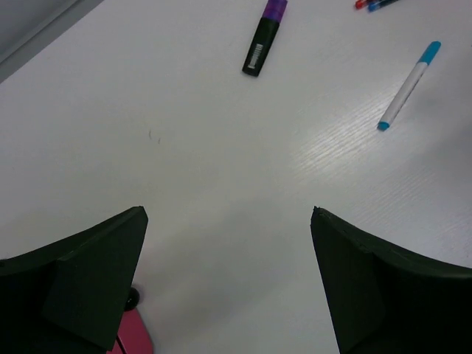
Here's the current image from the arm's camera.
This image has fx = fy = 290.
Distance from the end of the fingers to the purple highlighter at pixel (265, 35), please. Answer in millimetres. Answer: 308 mm
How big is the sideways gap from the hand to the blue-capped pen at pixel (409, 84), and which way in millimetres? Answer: 220 mm to the right
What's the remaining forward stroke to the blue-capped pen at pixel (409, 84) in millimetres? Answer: 232 mm
